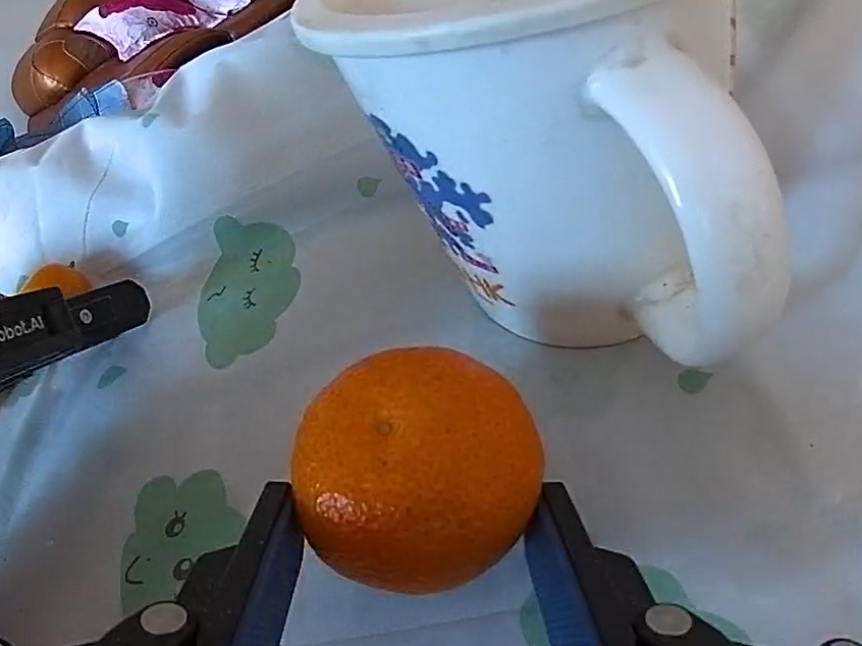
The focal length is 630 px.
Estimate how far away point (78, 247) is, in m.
0.257
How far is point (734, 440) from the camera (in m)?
0.127
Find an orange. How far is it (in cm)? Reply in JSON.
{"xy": [416, 465], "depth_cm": 10.0}
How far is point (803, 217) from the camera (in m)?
0.144
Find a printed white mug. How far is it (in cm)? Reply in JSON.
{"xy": [535, 46], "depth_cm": 8.9}
